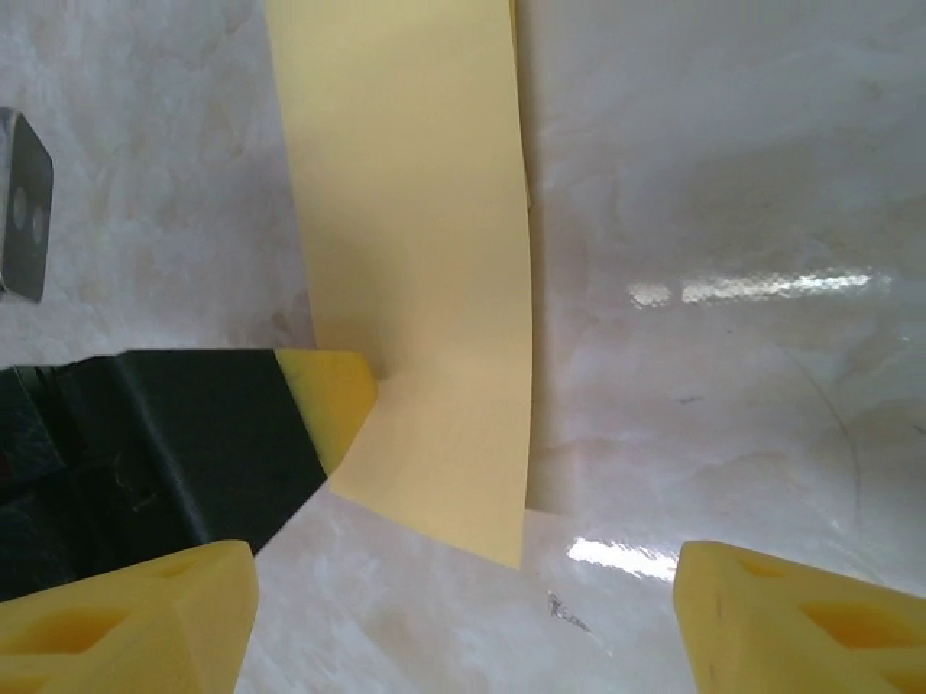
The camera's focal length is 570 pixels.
How far must the arm move sideways so the gripper is aligned with the yellow paper at pixel (x=397, y=87)? Round it.
2 cm left
What's the z-distance of the yellow paper at pixel (x=397, y=87) from the camera?
Options: 17 cm | 31 cm
17 cm
Up or down, in the image from the gripper's camera, to point the fingers at the yellow paper at pixel (x=397, y=87)?
Options: up | down
up
